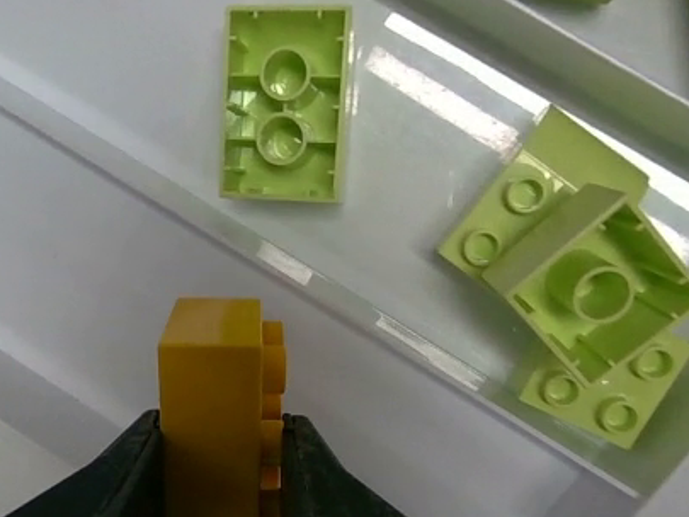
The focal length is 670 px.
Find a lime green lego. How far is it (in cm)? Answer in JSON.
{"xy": [288, 53], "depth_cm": 16.9}
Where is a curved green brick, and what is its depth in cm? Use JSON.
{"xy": [594, 279], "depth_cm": 15.2}
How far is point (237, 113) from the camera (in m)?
0.176
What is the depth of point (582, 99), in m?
0.176
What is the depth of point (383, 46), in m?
0.183
